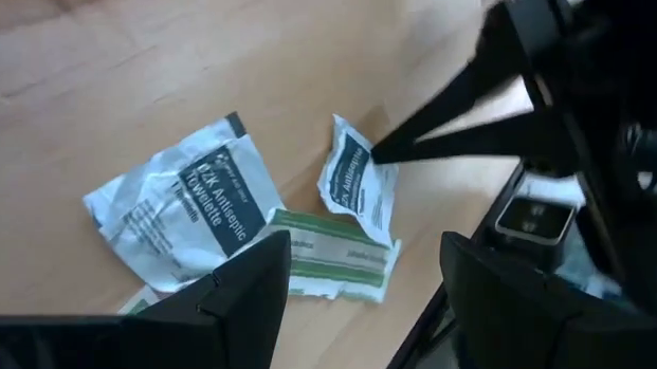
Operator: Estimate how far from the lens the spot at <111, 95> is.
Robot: 0.097 meters.
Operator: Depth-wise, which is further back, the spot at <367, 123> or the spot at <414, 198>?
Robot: The spot at <414, 198>.
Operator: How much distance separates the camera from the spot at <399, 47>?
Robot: 0.178 meters.
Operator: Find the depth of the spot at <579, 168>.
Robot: 0.134 meters.
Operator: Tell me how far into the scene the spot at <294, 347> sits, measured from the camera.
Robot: 0.152 meters.
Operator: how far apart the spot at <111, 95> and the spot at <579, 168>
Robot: 0.167 meters.
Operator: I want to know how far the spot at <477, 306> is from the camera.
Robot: 0.080 meters.
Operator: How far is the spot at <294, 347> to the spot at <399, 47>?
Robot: 0.156 meters.
